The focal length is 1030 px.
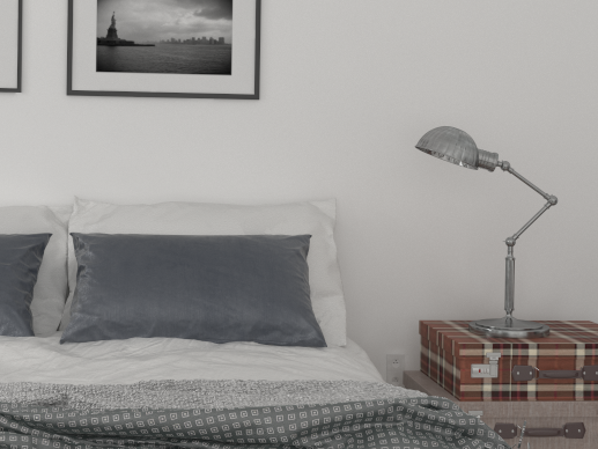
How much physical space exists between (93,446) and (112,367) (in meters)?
0.77

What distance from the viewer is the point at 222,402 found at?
230 centimetres

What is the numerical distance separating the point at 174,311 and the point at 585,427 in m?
1.37

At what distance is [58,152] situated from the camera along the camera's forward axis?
3.78 m

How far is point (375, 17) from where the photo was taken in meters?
3.92

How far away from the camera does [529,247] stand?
4.05 m

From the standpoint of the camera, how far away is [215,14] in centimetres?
382

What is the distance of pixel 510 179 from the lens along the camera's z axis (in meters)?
4.02

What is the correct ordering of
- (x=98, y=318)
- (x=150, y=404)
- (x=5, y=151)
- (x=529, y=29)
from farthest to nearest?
(x=529, y=29), (x=5, y=151), (x=98, y=318), (x=150, y=404)

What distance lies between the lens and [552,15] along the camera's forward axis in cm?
401

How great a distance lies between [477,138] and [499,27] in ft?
1.44

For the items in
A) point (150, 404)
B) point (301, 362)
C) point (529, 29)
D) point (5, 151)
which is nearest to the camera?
point (150, 404)

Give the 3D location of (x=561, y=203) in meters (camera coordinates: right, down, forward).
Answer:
(1.02, -0.09, 4.06)

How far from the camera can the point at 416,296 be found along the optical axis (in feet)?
13.1

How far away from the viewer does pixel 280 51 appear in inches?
153

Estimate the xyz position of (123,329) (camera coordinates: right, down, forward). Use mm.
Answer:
(-543, 323, 3160)

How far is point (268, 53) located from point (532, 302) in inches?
55.5

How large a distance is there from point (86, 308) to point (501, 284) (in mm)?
1693

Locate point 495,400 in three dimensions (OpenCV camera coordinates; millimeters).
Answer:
(624, 560, 3322)

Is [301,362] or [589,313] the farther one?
[589,313]

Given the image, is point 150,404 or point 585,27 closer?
point 150,404

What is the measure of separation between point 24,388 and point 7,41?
178cm

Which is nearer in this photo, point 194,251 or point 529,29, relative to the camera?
point 194,251
